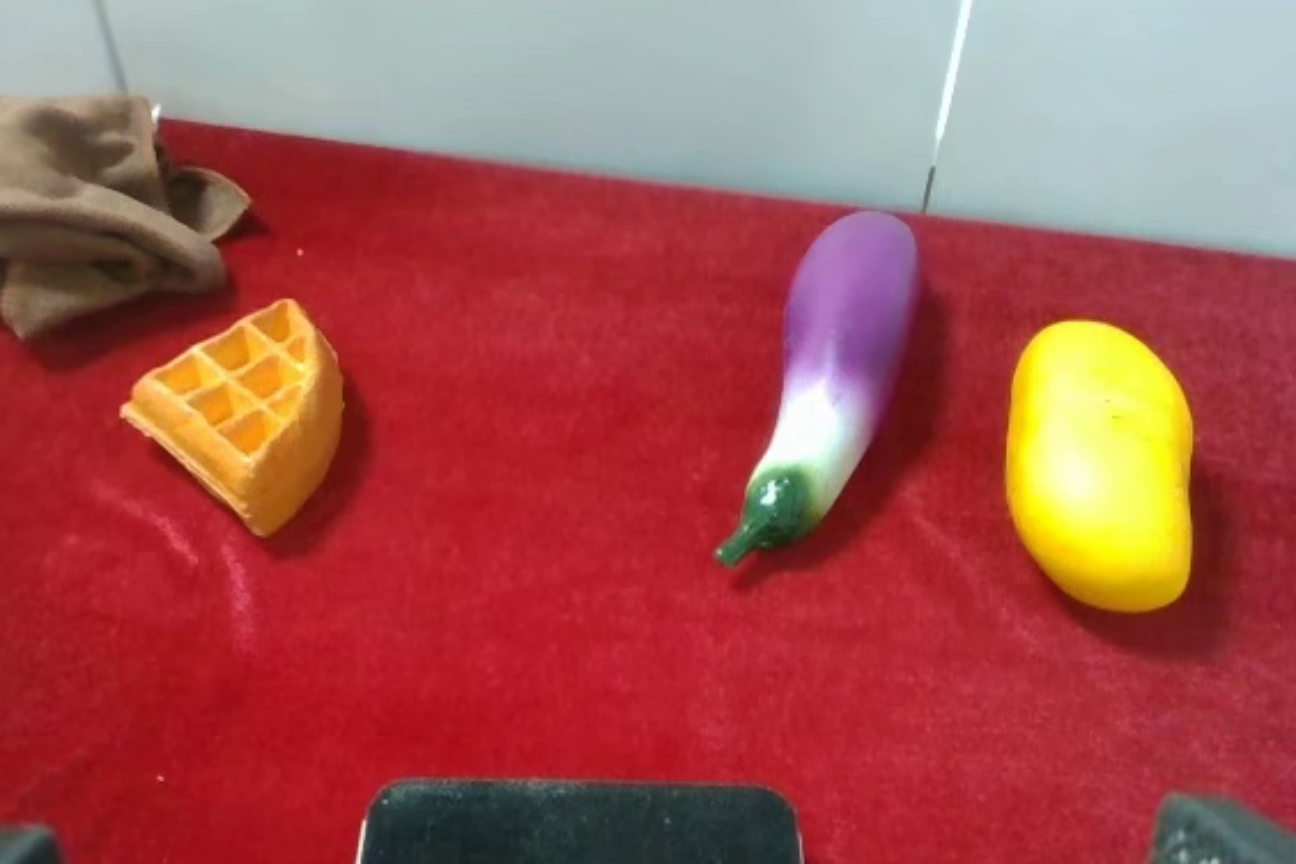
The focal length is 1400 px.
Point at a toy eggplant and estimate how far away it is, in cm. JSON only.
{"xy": [853, 288], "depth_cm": 54.1}
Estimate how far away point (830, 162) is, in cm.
68.5
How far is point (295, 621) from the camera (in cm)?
49.2
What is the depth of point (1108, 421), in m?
0.478
